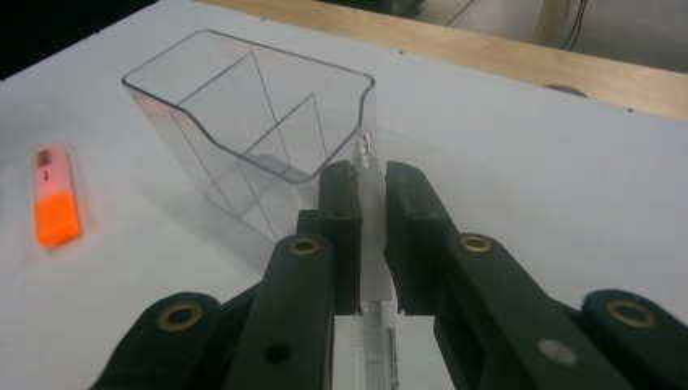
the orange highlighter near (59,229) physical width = 0.028 m
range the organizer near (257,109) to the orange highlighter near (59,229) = 0.164 m
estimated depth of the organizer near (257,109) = 0.226 m
